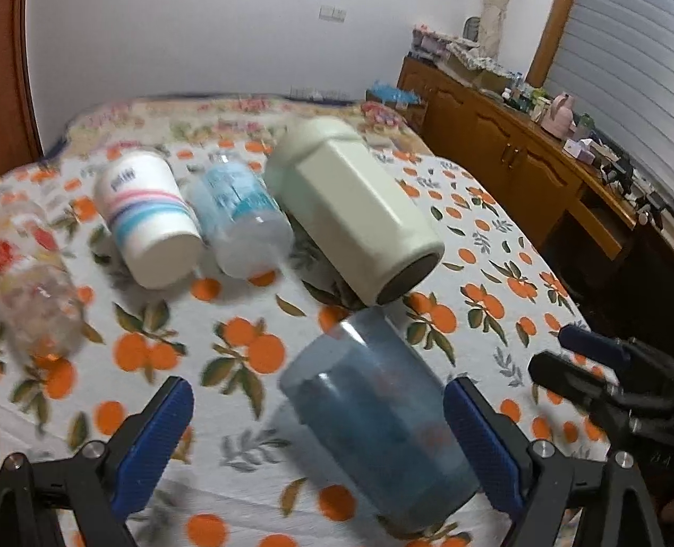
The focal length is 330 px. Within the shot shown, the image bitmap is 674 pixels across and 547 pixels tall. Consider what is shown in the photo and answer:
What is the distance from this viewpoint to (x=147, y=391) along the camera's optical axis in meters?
0.157

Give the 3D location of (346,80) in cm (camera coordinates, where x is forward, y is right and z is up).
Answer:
(203.3, 7.9, 137.8)

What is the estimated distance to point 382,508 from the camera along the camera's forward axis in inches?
4.77

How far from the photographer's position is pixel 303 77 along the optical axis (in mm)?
1930

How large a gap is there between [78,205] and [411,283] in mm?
313

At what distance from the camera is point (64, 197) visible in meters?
0.241

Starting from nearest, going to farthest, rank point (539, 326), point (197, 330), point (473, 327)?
point (197, 330) < point (473, 327) < point (539, 326)

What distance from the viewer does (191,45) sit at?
4.886 ft

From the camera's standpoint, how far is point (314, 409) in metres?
0.133

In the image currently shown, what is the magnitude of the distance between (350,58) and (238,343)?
7.565 ft

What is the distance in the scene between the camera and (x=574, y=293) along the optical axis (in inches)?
47.70

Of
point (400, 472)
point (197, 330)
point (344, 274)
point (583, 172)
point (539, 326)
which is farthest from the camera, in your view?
point (583, 172)

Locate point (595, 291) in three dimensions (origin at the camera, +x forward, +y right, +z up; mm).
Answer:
(1108, 1146, -60)

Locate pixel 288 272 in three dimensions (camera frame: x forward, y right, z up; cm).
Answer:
(24.5, -3.7, 0.1)

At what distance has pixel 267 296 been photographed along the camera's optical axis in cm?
22.5

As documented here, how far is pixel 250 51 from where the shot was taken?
5.467ft

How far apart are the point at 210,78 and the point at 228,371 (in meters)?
2.148

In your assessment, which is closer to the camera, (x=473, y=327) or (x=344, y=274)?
(x=344, y=274)

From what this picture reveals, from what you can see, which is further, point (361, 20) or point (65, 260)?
point (361, 20)

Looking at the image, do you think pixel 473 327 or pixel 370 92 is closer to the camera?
pixel 473 327

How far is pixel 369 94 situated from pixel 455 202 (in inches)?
71.57

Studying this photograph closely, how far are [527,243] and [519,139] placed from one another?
4.119ft

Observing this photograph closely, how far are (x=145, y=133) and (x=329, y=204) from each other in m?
0.978
